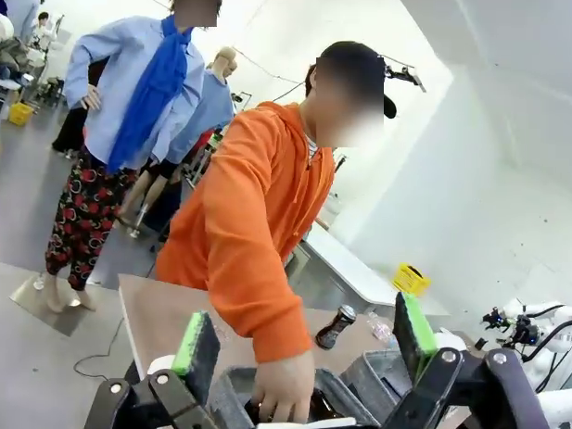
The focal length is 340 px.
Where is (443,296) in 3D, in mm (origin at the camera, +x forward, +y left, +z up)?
(3390, -1756, -912)

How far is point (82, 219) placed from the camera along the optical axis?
4.036 feet

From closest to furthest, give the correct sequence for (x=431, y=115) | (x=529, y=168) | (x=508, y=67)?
1. (x=508, y=67)
2. (x=431, y=115)
3. (x=529, y=168)

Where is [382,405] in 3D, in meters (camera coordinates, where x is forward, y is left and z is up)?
(0.597, -0.199, -0.393)

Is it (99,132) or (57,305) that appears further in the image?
(57,305)

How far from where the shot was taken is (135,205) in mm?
2363

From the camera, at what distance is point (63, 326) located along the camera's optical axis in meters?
1.25

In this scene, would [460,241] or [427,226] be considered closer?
[427,226]

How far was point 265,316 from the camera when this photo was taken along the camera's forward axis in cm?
44.1

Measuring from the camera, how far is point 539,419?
0.06m

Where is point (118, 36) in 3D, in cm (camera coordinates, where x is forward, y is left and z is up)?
(104.1, 63.6, 67.9)

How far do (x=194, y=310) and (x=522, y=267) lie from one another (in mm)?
3450

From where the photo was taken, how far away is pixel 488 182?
3274mm

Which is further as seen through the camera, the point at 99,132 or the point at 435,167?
the point at 435,167

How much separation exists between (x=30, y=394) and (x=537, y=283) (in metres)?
3.98

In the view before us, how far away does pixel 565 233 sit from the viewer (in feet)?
8.56

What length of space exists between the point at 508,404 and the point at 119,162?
1.35m

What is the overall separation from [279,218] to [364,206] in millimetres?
1818

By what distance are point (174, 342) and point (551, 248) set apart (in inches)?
142.72

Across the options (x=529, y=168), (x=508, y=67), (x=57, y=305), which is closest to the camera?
(x=57, y=305)

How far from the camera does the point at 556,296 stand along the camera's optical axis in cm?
251.8

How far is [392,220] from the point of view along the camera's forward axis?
2.70 meters

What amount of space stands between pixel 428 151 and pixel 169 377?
2.73 m
